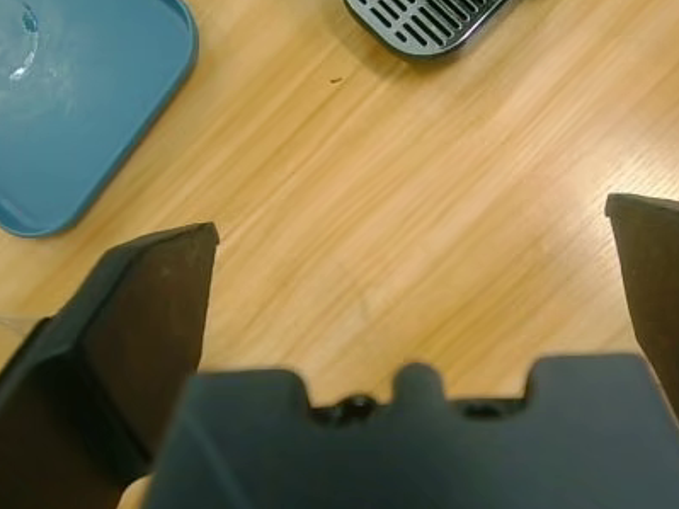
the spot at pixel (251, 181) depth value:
30.7 centimeters
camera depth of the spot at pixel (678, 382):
8.3 centimeters
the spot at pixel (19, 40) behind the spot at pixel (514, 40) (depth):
6.5 centimeters
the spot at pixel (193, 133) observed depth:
31.7 centimeters
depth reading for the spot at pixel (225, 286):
30.6 centimeters
